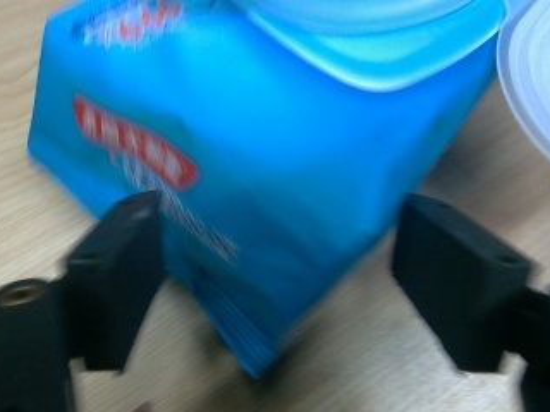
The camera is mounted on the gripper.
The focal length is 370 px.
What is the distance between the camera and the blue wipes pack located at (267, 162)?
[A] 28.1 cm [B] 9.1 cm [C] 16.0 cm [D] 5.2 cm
B
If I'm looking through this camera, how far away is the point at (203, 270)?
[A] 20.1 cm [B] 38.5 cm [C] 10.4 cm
C
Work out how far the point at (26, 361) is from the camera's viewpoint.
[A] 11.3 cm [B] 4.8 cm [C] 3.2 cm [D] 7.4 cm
B
